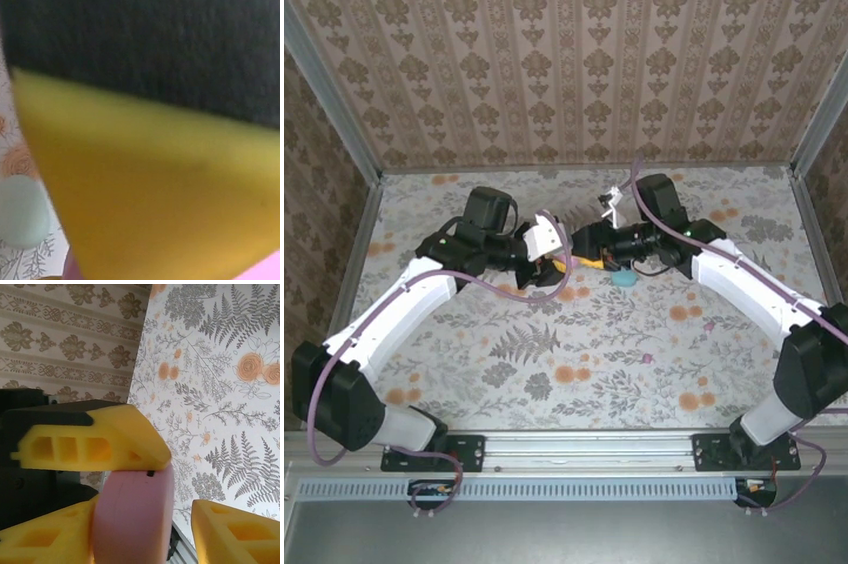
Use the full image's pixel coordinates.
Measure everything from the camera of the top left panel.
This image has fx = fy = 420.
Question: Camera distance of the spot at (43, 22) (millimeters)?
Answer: Maybe 35mm.

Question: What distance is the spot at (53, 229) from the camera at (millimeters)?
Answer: Around 350mm.

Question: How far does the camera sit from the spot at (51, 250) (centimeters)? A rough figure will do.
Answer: 34cm or so.

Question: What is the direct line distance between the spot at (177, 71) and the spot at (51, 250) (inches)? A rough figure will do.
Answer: 13in

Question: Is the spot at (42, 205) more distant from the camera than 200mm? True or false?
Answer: True

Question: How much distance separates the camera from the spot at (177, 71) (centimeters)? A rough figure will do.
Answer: It's roughly 4cm from the lens.

